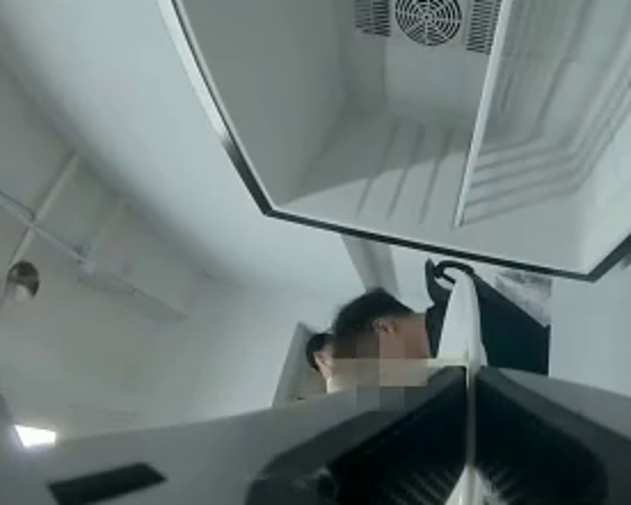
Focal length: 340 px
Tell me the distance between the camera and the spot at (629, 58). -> 9.2 in
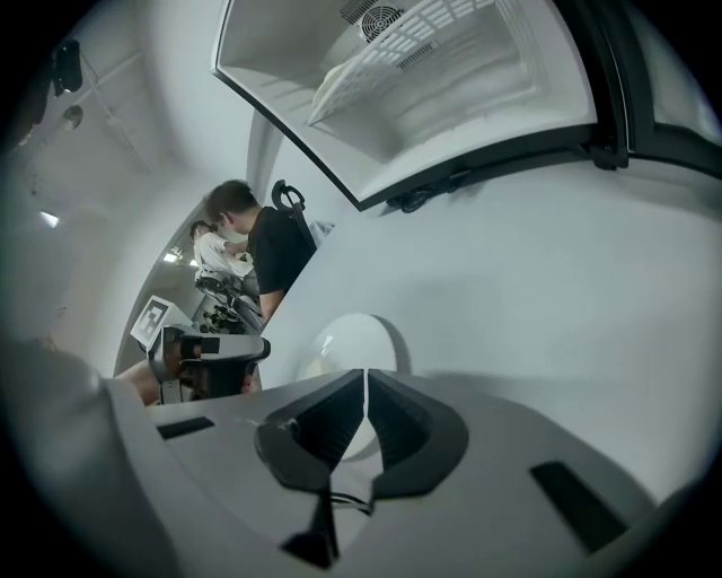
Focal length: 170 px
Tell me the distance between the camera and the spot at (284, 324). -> 15.8 in
